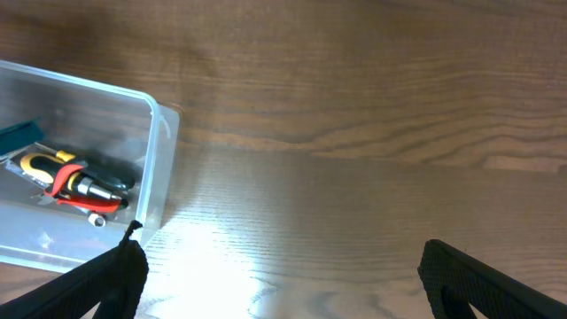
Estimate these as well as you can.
**Turning the photo upside down by flipping it top to bottom, on which side would the screwdriver at pixel 42,165 appear, left or right?**
left

**Would nudging the camera leftward bring the container at pixel 103,120 closer to the middle of the view?**
yes

